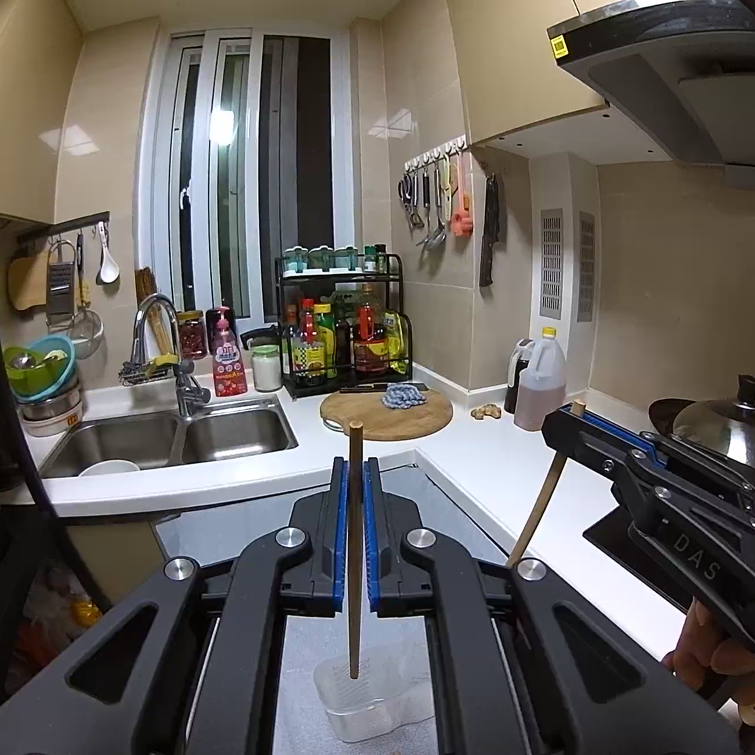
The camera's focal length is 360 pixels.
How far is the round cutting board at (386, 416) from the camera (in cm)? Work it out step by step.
Actual size ≈ 33.1 cm
Edges: (322, 418), (452, 414)
Size in pixels = √((452 - 322)² + (418 - 414)²) = 130 px
Distance = focal length · actual size / size in pixels = 360 · 33.1 / 130 = 91.7 cm
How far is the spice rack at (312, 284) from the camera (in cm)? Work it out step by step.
Actual size ≈ 40.7 cm
Edges: (280, 330), (408, 319)
Size in pixels = √((408 - 280)² + (330 - 319)²) = 128 px
Distance = focal length · actual size / size in pixels = 360 · 40.7 / 128 = 114.5 cm
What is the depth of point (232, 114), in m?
0.97
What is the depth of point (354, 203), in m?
1.18
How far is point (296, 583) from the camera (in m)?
0.07
